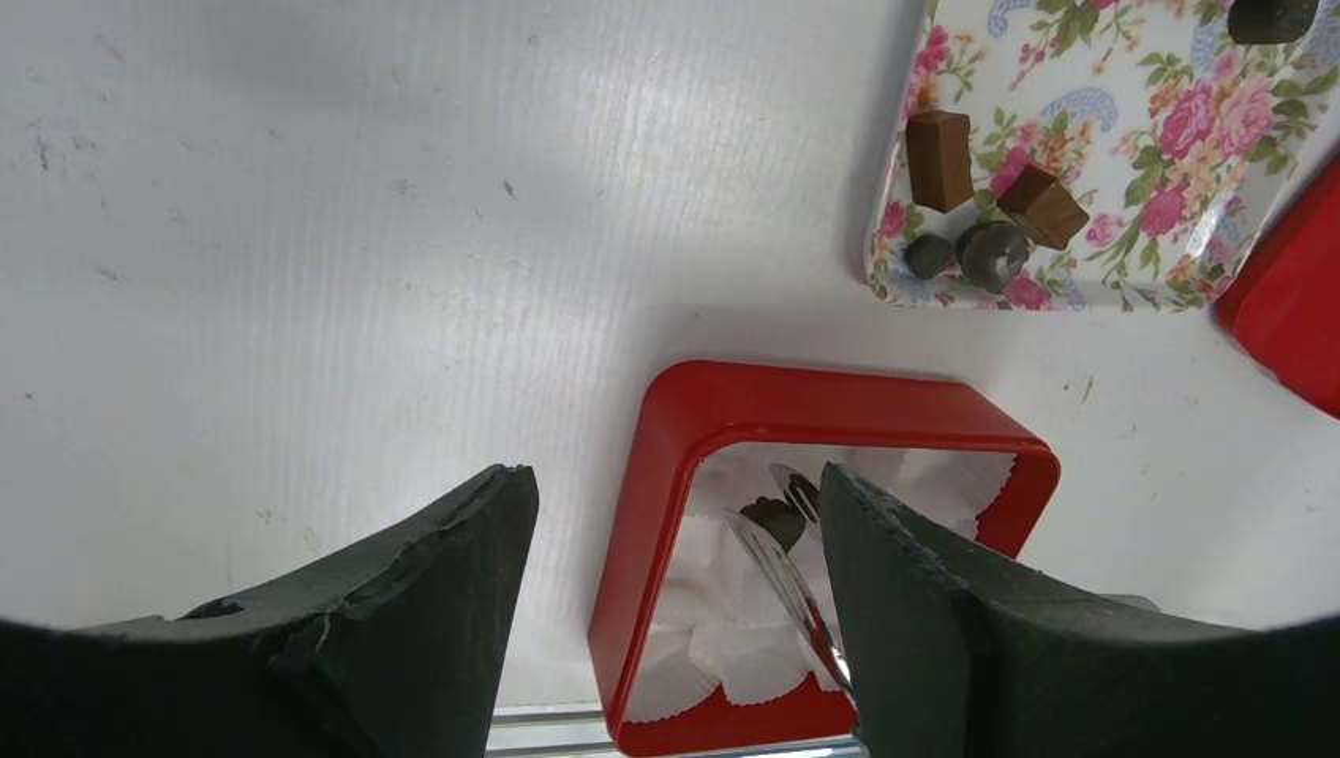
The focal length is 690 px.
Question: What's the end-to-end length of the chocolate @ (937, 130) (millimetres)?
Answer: 37mm.

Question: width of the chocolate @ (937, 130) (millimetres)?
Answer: 22mm.

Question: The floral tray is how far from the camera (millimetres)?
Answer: 281mm.

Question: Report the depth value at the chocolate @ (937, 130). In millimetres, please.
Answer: 249mm.

